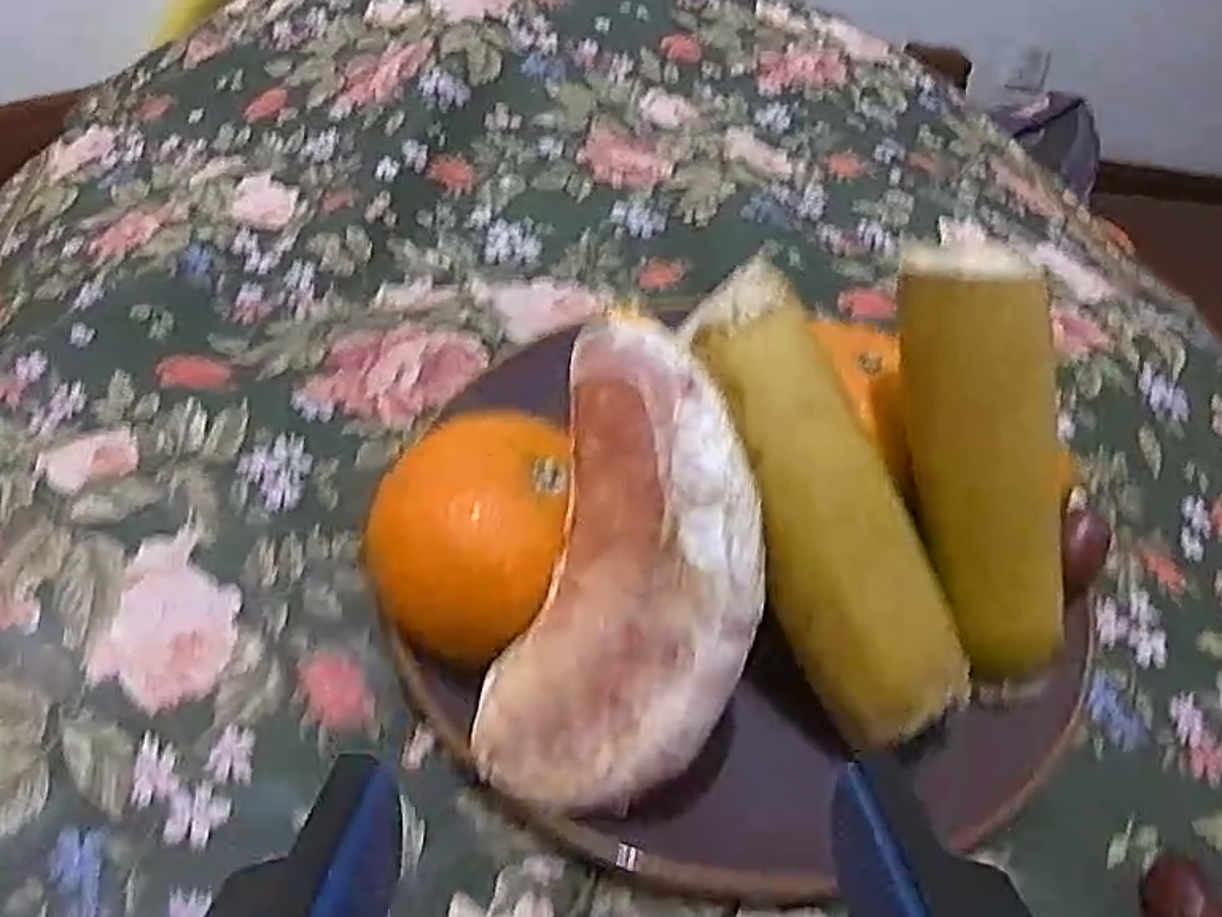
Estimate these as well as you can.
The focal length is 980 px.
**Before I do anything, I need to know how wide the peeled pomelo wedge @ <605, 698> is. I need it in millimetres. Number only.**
44

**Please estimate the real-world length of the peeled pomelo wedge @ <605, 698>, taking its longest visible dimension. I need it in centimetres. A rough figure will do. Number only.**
9

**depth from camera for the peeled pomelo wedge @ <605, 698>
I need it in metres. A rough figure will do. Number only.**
0.19

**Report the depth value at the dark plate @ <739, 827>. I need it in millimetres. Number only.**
212

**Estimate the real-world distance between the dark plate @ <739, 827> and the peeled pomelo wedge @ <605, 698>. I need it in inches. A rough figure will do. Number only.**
2

